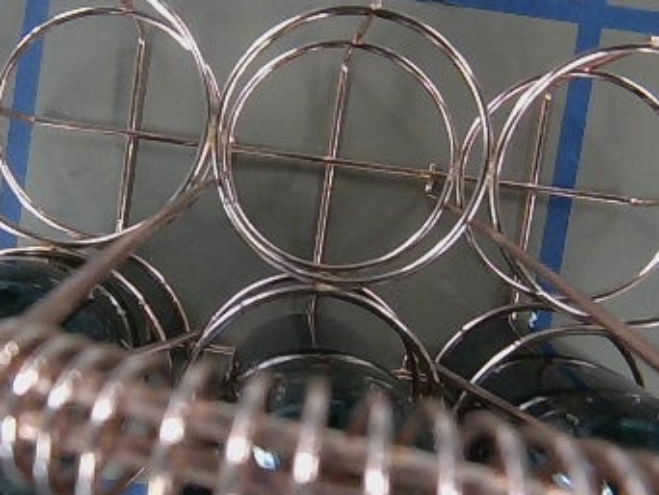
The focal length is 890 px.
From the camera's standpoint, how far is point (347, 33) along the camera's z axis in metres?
0.386

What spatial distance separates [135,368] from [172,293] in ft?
1.024

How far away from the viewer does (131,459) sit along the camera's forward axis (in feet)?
0.214

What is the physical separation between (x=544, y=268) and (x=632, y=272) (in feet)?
0.134

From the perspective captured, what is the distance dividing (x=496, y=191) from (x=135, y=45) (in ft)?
0.547

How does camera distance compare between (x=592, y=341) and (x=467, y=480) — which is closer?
(x=467, y=480)

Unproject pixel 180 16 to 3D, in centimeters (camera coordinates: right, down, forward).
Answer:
(-6.4, -9.9, 38.2)

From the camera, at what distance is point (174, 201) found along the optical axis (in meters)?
0.377

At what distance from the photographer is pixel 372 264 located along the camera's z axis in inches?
15.14

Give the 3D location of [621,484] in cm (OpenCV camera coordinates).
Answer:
(2.3, 1.9, 7.2)

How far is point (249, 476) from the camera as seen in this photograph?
0.210 feet

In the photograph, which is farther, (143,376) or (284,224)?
(284,224)

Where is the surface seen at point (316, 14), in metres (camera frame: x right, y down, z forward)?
(-0.006, -0.100, 0.384)

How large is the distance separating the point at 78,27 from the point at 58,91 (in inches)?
1.13

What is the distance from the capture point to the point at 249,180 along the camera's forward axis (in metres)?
0.388

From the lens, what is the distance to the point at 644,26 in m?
0.391

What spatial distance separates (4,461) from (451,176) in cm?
31.9

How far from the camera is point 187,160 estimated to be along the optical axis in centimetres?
38.7

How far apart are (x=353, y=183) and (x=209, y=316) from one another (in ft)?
0.282

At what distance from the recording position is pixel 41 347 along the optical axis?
0.242 ft
